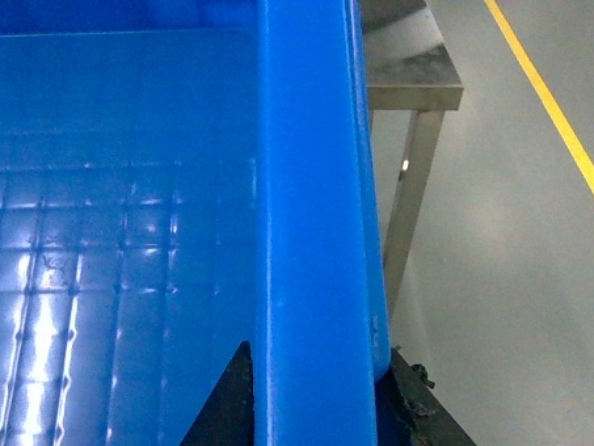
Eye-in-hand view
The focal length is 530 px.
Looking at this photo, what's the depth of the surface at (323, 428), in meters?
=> Approximately 0.067 m
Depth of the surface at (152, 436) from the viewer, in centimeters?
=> Approximately 20.6 cm
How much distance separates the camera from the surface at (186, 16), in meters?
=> Approximately 0.275 m
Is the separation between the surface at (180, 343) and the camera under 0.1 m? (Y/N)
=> N
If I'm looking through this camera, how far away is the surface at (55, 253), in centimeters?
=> Approximately 24.0 cm
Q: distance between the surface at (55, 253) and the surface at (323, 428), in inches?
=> Approximately 8.2 in
